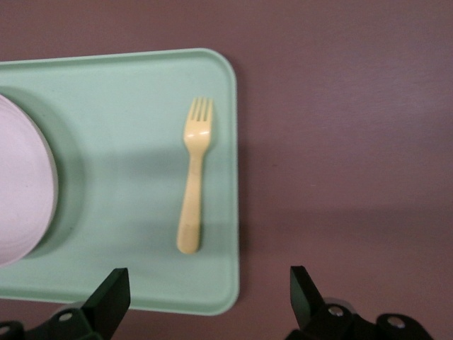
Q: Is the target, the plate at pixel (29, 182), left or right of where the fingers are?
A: left
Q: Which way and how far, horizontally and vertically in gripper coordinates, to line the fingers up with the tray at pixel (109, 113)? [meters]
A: left: 0.110 m, then up: 0.105 m
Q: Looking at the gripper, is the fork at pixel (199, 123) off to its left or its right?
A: left
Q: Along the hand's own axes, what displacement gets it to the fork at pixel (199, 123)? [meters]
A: left: 0.016 m, then up: 0.093 m, then forward: 0.111 m
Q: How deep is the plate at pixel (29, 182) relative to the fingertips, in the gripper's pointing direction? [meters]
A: 0.142 m
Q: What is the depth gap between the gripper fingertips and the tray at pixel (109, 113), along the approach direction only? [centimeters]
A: 13.1 cm
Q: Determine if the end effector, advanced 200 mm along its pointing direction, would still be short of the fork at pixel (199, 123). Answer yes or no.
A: no
